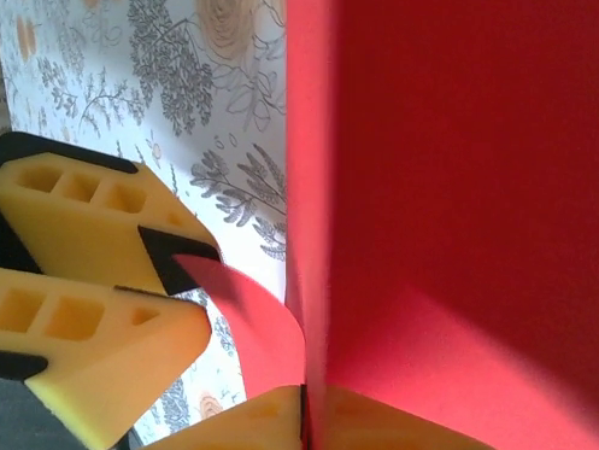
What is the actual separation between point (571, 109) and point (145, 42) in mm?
186

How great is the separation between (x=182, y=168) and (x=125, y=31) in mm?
79

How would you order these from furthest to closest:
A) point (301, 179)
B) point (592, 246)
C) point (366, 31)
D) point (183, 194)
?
point (183, 194) → point (301, 179) → point (366, 31) → point (592, 246)

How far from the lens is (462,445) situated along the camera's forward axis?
2.60 inches

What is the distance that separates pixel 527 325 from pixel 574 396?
0.015 metres

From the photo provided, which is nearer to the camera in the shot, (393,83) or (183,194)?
(393,83)

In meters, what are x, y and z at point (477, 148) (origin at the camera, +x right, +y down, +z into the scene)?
(0.035, -0.015, 0.093)

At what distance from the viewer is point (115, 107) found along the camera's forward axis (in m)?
0.261

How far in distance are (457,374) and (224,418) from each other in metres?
0.057

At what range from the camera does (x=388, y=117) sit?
0.102 metres

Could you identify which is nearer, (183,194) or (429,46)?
(429,46)

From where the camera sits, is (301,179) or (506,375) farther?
(301,179)

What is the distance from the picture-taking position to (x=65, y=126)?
35.5 cm

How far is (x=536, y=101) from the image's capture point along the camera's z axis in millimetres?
83

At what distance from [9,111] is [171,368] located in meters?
0.637

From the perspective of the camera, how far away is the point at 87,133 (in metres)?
0.314

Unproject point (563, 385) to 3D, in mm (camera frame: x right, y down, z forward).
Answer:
(51, 31, 89)

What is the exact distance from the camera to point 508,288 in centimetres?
9.4

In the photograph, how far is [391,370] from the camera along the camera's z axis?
118mm

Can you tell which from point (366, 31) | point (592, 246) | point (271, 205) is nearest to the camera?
point (592, 246)

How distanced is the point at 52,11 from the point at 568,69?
0.351 m

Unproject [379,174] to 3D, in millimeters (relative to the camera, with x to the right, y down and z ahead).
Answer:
(18, -11, 106)

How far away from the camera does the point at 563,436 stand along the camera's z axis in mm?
91
